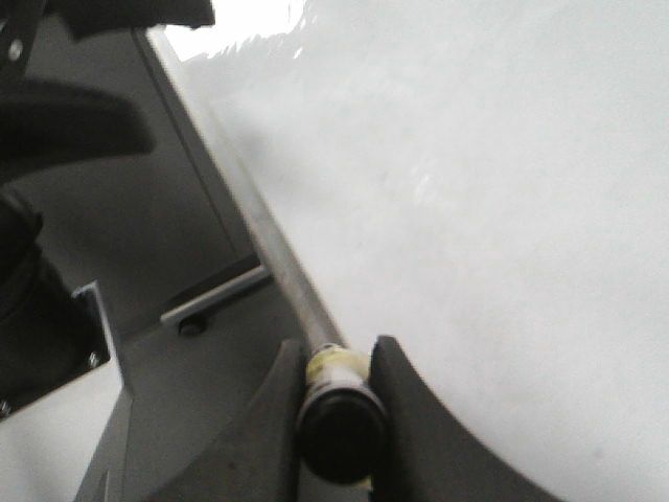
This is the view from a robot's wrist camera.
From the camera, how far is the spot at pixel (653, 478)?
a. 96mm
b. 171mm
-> b
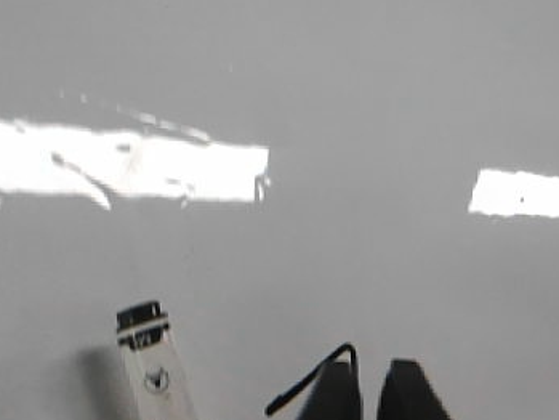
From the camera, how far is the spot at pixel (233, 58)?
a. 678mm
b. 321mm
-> b
